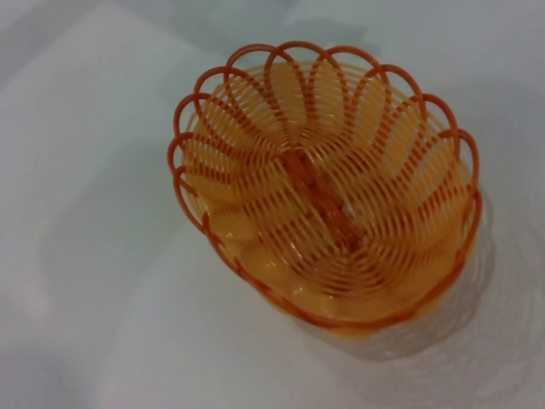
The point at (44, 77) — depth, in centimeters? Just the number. 42.8
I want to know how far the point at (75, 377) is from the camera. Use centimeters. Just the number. 27.2
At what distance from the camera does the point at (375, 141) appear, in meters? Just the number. 0.295
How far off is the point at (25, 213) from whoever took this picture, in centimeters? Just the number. 34.4
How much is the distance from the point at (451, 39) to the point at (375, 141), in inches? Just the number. 5.5
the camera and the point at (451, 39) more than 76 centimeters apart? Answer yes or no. no
